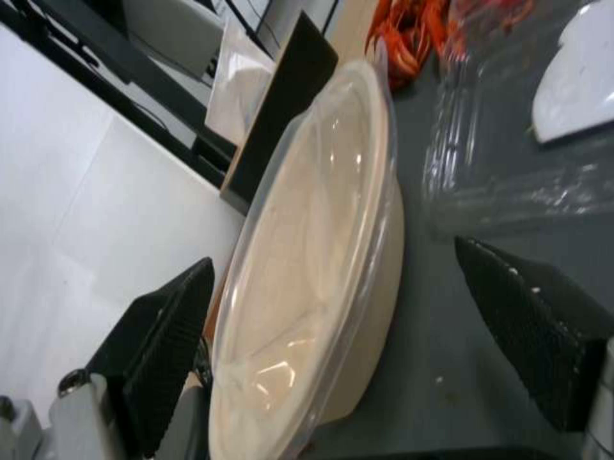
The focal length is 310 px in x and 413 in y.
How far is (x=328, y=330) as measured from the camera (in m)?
0.152

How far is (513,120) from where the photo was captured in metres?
0.197

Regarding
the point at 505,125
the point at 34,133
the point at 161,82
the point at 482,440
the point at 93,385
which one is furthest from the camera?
the point at 161,82

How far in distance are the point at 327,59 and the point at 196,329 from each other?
437 millimetres

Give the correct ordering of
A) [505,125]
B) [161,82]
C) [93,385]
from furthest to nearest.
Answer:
1. [161,82]
2. [505,125]
3. [93,385]

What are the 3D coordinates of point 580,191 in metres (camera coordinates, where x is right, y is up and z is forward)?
(0.131, 0.015, 0.148)

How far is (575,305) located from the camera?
78 millimetres

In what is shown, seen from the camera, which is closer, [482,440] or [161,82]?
[482,440]

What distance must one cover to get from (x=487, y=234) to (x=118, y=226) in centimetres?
49.3

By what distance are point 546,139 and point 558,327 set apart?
133 millimetres

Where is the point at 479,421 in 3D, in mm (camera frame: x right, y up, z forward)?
(80, -65, 142)

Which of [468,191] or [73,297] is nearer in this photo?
[468,191]

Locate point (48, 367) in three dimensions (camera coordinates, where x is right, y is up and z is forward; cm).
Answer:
(-38.4, -15.1, 45.9)

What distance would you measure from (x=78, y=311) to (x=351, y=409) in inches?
18.15

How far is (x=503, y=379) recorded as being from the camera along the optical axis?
14.2 centimetres

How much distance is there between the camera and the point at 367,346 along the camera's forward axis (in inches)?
7.64

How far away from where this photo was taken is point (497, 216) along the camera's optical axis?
180 millimetres

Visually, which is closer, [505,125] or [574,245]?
[574,245]

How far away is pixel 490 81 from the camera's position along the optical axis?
22.1 centimetres

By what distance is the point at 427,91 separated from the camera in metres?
0.282

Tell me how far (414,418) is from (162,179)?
429mm

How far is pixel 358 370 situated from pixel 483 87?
6.91 inches

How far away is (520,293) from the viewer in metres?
0.088
